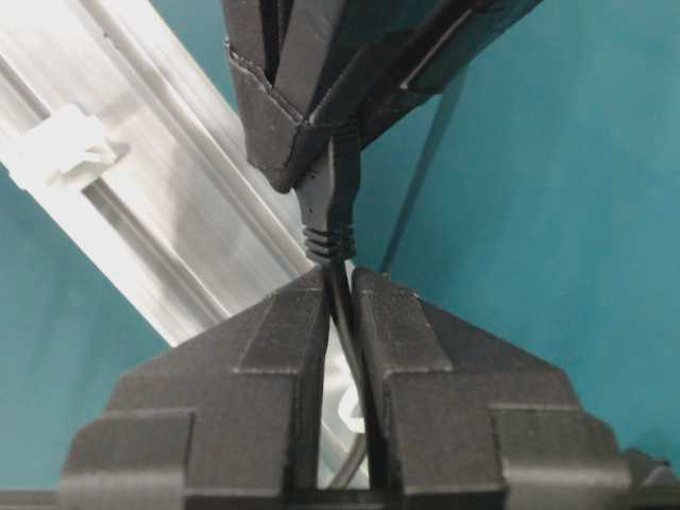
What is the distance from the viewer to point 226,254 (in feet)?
0.716

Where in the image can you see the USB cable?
[340,303]

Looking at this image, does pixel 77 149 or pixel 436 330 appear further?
pixel 77 149

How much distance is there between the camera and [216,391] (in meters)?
0.078

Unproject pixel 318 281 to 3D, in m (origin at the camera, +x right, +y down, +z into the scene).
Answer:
(-0.004, 0.003, 0.140)

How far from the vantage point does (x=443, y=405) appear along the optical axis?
0.077 meters

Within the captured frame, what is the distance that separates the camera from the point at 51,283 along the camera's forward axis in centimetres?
22.1

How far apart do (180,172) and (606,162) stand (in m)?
0.171

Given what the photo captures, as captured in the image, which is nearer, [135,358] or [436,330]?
[436,330]

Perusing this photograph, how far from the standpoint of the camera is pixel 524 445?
0.071 metres

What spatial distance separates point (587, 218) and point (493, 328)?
0.059m

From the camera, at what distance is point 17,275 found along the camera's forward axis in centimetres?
21.8

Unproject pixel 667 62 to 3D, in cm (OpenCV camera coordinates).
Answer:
(13.4, -8.2, 27.9)

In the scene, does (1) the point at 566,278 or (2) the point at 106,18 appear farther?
(1) the point at 566,278

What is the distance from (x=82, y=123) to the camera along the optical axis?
7.56 inches

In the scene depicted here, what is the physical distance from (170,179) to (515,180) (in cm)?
13.3

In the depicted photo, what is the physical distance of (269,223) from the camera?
0.219 meters

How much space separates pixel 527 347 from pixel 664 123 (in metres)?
0.108
